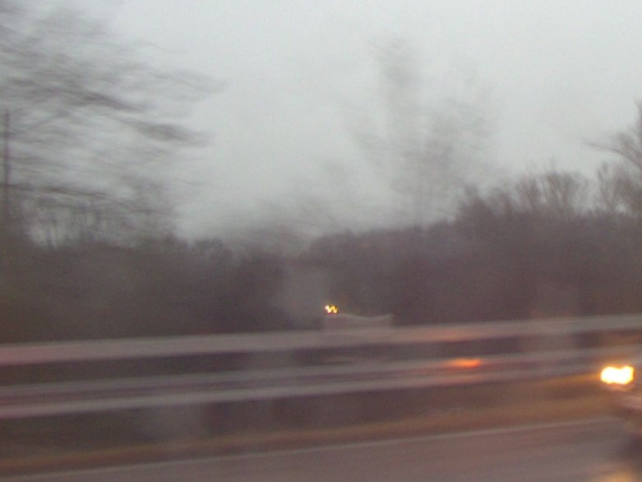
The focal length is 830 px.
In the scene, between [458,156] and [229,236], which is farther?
[458,156]

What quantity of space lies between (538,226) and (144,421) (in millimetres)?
8788

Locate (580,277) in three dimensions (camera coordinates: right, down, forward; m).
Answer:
(5.05, 0.68, 15.59)

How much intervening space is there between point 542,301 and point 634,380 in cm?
755

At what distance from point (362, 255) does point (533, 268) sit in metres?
3.20

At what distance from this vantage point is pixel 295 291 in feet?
44.3

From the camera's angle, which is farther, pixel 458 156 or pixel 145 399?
pixel 458 156

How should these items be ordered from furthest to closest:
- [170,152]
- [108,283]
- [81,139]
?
[170,152], [81,139], [108,283]

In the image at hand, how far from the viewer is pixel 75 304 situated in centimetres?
1371

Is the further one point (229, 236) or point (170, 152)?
point (170, 152)

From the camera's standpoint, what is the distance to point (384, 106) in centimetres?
2127

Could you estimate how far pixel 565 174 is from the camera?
74.1 meters

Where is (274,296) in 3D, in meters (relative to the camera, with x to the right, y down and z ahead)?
(-0.71, 0.87, 13.58)

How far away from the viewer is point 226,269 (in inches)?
583

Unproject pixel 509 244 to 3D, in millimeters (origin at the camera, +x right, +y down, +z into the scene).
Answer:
(3934, 64, 16877)

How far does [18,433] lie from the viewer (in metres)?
12.7

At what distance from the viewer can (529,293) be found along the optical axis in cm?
1476

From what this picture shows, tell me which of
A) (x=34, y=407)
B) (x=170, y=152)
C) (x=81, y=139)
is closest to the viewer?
(x=34, y=407)

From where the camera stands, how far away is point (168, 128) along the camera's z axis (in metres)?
16.0

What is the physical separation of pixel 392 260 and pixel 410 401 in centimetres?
245

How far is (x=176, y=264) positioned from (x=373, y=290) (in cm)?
339

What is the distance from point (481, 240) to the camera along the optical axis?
49.5ft

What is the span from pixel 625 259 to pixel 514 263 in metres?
3.40
